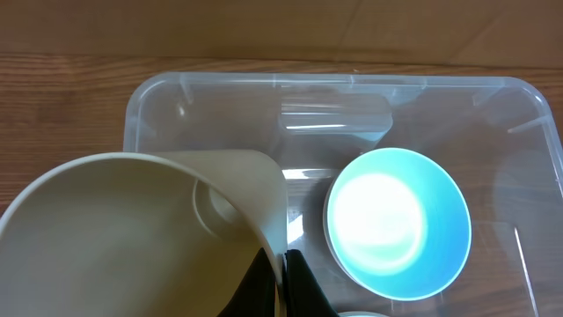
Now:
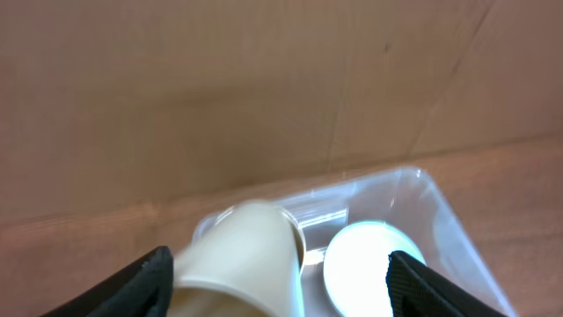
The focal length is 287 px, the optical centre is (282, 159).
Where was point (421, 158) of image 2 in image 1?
[465, 70]
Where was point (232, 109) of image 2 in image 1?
out of view
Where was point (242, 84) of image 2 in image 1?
out of view
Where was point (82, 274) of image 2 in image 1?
out of view
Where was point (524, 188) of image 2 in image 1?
out of view
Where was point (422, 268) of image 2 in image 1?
on the gripper
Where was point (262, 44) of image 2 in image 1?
out of view
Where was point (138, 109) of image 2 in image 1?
out of view
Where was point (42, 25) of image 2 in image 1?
out of view
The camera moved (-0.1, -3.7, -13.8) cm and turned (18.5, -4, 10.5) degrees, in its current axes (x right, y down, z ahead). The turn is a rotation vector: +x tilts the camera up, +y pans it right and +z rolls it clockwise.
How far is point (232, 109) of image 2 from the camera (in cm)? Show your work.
Match in image 1: out of view, so can't triangulate
Depth by eye ≈ 33.3 cm
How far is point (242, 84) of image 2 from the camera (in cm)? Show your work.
Match in image 1: out of view, so can't triangulate
Depth by eye ≈ 30.4 cm
